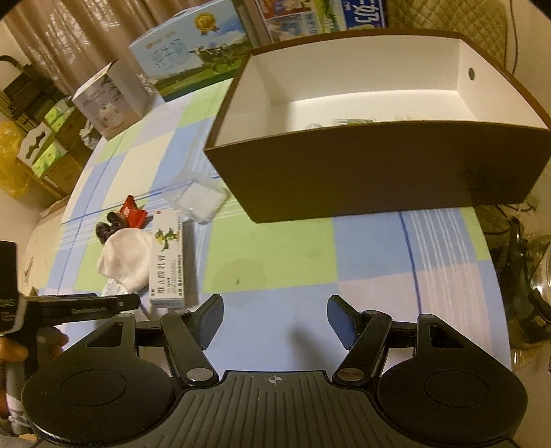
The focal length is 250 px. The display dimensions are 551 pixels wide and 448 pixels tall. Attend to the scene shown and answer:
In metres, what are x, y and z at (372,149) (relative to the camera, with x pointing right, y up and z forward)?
(0.075, 0.069, 0.179)

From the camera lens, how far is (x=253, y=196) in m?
0.252

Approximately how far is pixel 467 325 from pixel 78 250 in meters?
0.609

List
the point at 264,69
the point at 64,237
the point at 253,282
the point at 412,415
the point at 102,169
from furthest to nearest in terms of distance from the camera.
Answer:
the point at 102,169 → the point at 64,237 → the point at 264,69 → the point at 253,282 → the point at 412,415

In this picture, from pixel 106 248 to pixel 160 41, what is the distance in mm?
479

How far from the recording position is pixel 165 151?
1.466 feet

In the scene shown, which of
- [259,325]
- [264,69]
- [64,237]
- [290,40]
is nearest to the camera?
[259,325]

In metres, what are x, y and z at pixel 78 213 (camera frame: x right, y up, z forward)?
(-0.456, 0.059, 0.470)

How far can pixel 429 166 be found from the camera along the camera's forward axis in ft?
0.605

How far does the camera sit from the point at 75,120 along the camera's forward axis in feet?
3.131

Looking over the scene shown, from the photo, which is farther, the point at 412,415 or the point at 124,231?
the point at 124,231

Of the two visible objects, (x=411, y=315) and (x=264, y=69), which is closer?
(x=411, y=315)

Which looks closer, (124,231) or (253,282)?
(253,282)

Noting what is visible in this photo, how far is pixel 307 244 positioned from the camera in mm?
266

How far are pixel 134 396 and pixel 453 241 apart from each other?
27.3 cm

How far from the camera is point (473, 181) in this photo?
18.8cm

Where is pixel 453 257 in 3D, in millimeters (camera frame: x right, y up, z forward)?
(174, -18, 207)

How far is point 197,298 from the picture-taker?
27.4 cm

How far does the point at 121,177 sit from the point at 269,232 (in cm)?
38.5

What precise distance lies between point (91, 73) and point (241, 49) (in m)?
1.542

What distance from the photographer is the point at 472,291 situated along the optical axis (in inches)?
7.31

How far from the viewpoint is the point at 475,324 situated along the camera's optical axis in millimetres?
171

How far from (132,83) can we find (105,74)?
11.7 cm
